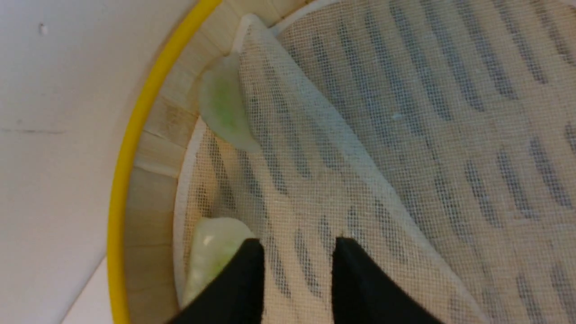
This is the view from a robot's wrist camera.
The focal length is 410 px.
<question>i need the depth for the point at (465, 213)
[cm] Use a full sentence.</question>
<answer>The point at (465, 213) appears at a camera distance of 16.0cm.</answer>
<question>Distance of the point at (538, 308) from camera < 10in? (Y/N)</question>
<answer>Y</answer>
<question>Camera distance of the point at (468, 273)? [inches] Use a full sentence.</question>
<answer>Looking through the camera, the point at (468, 273) is about 6.1in away.</answer>
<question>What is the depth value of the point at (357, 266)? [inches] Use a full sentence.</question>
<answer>From where the picture was taken, the point at (357, 266) is about 3.8in away.</answer>
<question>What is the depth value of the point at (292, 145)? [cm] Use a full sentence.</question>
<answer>The point at (292, 145) lies at roughly 18.3cm from the camera.</answer>
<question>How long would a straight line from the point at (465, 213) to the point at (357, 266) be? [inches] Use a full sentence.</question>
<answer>In the real scene, the point at (465, 213) and the point at (357, 266) are separated by 3.3in, point to point.</answer>
